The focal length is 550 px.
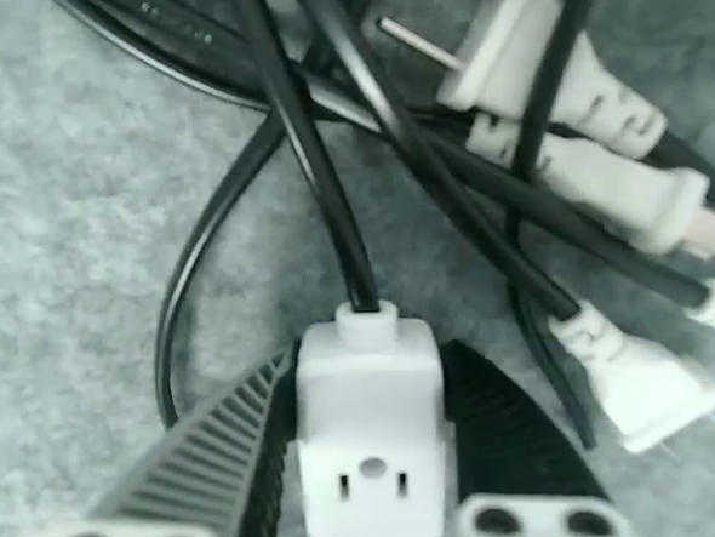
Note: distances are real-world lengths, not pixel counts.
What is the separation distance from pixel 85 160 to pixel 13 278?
35 millimetres

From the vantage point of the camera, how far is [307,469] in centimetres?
10.7

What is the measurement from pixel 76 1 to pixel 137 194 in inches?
1.38

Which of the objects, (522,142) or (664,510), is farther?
(664,510)

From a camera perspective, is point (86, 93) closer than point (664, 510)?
Yes

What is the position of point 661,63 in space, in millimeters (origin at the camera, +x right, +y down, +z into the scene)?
(54, -36, 96)

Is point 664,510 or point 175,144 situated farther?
point 664,510

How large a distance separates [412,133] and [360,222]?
0.029 m

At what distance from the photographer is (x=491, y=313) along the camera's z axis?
0.120 metres

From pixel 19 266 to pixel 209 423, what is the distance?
0.198 ft

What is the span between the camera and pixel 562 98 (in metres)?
0.093

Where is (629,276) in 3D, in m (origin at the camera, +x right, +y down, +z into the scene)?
(0.053, 0.002, 0.105)

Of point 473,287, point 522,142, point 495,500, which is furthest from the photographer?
point 473,287

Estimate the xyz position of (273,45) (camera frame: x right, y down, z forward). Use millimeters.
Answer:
(-14, -36, 89)

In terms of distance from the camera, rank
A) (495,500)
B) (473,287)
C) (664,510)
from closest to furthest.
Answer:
(495,500)
(473,287)
(664,510)

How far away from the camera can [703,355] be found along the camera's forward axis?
0.118m

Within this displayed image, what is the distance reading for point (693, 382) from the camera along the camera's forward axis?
0.354 feet

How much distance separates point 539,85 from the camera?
3.60 inches

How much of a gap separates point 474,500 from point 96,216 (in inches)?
3.53

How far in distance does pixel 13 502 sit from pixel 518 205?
6.44 inches

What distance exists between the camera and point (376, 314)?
99 mm

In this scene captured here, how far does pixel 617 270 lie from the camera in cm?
10.6

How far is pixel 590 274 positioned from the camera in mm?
113
